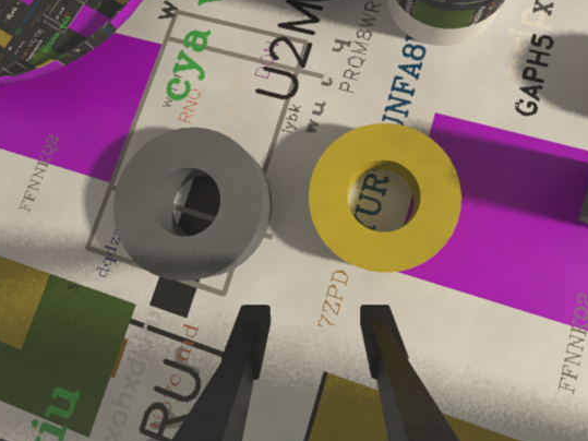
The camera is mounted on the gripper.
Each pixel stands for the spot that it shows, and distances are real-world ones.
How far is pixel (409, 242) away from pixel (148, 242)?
11.7 cm
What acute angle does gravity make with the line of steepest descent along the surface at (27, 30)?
90°
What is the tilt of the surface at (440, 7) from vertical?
0°
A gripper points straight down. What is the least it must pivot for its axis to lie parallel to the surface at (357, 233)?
90°
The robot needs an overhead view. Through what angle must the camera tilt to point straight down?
10°
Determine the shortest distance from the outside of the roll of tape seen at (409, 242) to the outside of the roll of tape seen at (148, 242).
2.1 cm
